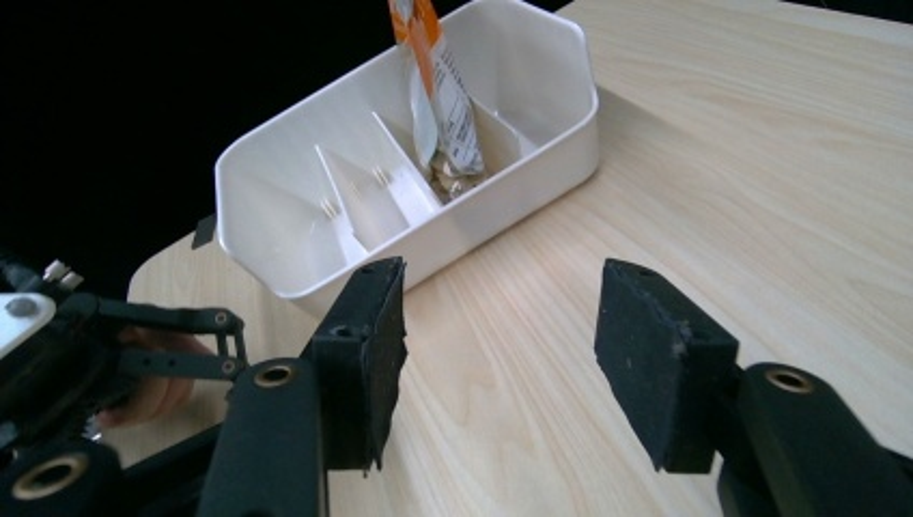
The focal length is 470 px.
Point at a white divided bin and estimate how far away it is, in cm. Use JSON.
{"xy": [517, 151], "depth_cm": 27.8}
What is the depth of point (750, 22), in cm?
35.8
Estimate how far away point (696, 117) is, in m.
0.314
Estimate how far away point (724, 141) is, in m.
0.290
